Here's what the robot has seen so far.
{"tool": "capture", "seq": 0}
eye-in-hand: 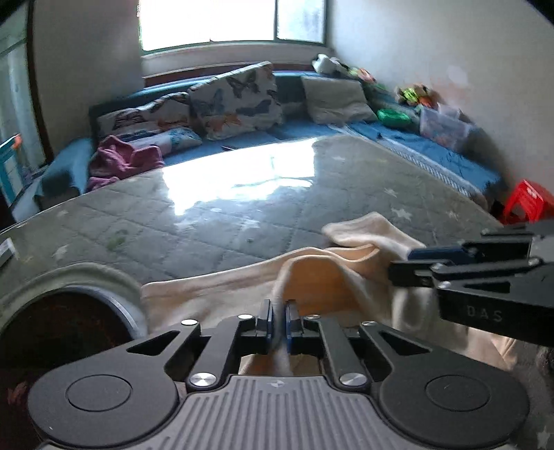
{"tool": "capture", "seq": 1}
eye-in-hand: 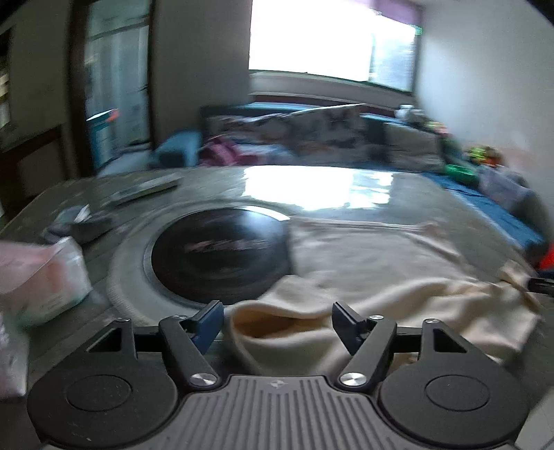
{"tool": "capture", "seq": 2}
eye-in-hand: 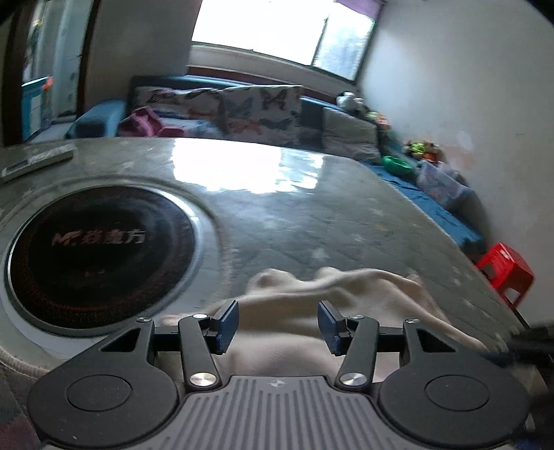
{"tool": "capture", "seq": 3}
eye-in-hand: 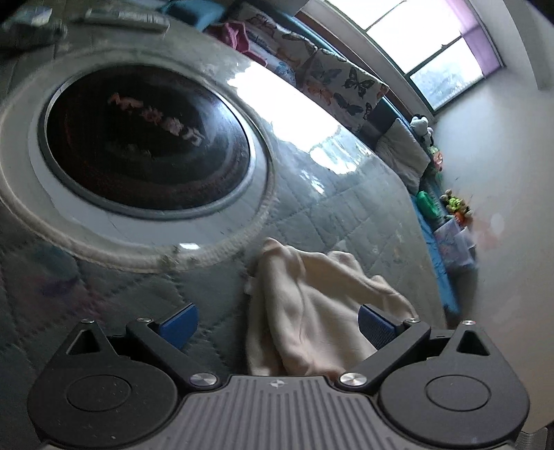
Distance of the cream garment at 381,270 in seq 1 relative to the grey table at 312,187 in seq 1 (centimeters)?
28.8 centimeters
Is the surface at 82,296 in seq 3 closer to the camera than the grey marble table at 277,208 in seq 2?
Yep
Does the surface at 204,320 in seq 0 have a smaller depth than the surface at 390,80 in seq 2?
Yep
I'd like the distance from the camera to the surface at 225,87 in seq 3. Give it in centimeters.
32.2 centimeters
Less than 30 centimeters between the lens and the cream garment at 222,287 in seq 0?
Yep
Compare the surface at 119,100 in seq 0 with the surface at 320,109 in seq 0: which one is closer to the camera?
The surface at 119,100 in seq 0
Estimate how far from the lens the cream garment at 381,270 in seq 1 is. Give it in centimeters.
33.4 centimeters
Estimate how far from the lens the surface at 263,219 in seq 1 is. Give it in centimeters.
43.6 centimeters
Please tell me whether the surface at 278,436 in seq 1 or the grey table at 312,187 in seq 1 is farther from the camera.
The grey table at 312,187 in seq 1
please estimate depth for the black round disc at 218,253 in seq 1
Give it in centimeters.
35.9 centimeters
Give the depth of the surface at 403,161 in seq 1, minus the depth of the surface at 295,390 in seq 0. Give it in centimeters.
187.0 centimeters
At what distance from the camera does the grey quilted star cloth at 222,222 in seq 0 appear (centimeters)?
28.9 centimeters
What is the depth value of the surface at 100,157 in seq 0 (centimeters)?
104.2 centimeters
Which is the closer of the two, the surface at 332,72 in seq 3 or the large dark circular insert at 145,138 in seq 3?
The large dark circular insert at 145,138 in seq 3
